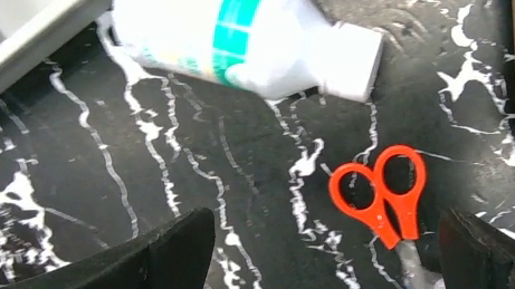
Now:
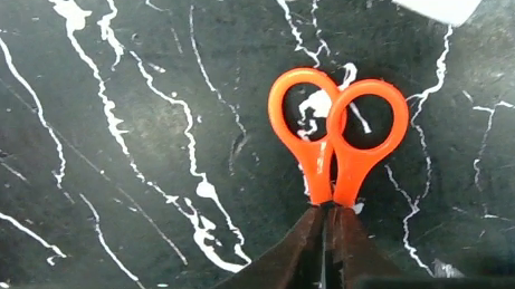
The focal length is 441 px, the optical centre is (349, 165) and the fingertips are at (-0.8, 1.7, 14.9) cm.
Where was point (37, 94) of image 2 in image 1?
[125, 183]
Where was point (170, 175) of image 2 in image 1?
[208, 231]
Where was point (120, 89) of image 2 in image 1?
[177, 174]
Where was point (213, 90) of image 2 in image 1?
[235, 167]
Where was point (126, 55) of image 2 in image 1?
[182, 151]
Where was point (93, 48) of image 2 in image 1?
[161, 149]
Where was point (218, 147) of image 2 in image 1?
[240, 206]
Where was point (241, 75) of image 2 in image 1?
[253, 154]
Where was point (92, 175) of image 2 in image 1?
[154, 239]
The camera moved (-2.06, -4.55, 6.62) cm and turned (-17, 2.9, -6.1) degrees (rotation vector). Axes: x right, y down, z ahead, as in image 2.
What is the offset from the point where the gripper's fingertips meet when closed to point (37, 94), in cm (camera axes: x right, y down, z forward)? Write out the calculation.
Same point in image 1: (125, 183)
Lens distortion: small
With the camera's turn undone = (125, 183) rotated by (17, -2.9, 6.1) degrees = (92, 21)
Disparity in y = 21 − 94 = -73 px
Pixels from centre = 21 − 165 = -144 px
Depth = (focal length × move down − pixels from centre × move ahead) / disparity = (441 × (-4.55) − (-144) × 6.62) / (-73) = (-2006.55 − (-953.28)) / (-73) = -1053.27 / (-73) = 14.4 cm
Right of the camera ≈ -10.3 cm
Down from the camera ≈ -2.4 cm
Offset = (right, down, depth) − fingertips = (-10.3, -2.4, 14.4) − (-0.8, 1.7, 14.9) = (-9.5, -4.1, -0.5) cm
Would the fingertips close on that exact spot? no
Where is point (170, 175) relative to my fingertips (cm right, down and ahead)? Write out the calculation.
Same point in image 1: (208, 231)
Lens distortion: small
With the camera's turn undone = (208, 231) rotated by (17, -2.9, 6.1) degrees = (183, 82)
Disparity in y = 82 − 175 = -93 px
Pixels from centre = 82 − 165 = -83 px
Depth = (focal length × move down − pixels from centre × move ahead) / disparity = (441 × (-4.55) − (-83) × 6.62) / (-93) = (-2006.55 − (-549.46)) / (-93) = -1457.09 / (-93) = 15.7 cm
Right of the camera = (x − centre x) × depth / focal length = (170 − 349) × 15.7 / 441 = -6.4 cm
Down from the camera = (y − centre y) × depth / focal length = (175 − 165) × 15.7 / 441 = 0.4 cm
Offset = (right, down, depth) − fingertips = (-6.4, 0.4, 15.7) − (-0.8, 1.7, 14.9) = (-5.6, -1.3, 0.8) cm
Would the fingertips close on that exact spot? no
